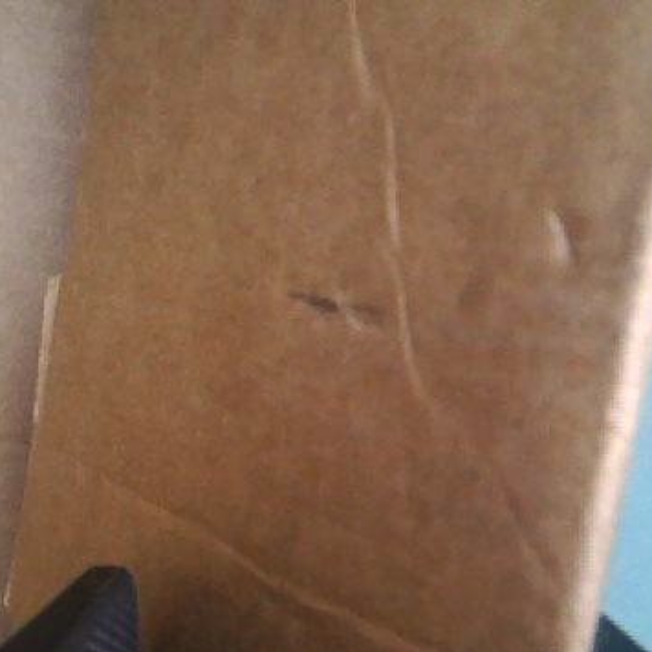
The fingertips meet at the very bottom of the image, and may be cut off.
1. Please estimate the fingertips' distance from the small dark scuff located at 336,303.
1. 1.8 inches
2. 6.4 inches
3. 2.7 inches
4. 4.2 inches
1. 1.8 inches
